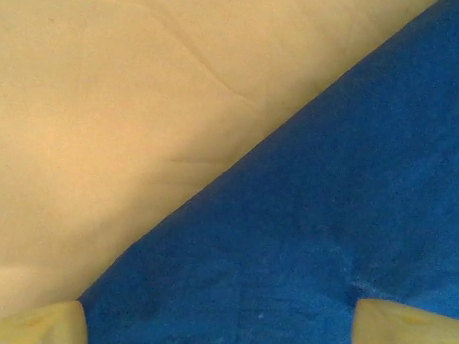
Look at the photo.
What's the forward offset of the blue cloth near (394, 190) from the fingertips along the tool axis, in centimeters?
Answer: 1.3cm.
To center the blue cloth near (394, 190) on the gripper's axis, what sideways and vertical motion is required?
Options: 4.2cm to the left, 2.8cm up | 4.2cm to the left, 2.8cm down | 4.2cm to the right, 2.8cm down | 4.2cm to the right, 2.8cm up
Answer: 4.2cm to the right, 2.8cm up
